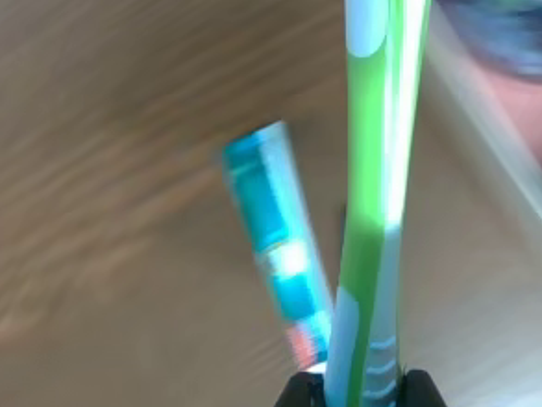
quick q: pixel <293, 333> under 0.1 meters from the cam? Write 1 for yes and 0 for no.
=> 0
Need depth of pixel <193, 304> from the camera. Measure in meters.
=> around 0.322 meters
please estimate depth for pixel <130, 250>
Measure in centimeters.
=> around 33.3 centimeters
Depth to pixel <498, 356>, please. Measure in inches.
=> around 11.1 inches
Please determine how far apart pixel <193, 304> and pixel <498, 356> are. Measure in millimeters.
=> around 157 millimeters
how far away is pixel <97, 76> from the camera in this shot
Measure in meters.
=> around 0.348 meters
